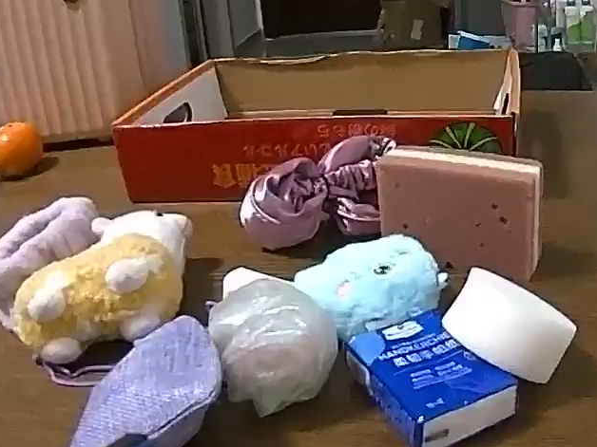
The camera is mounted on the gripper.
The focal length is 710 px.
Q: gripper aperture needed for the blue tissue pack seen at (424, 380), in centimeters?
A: 4.9
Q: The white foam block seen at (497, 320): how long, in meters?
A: 0.058
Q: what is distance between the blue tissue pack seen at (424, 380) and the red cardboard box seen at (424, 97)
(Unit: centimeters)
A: 47.2
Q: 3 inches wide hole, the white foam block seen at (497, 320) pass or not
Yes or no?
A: yes
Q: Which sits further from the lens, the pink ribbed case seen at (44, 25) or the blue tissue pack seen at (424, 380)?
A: pink ribbed case
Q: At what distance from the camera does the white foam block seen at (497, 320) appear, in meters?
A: 0.325
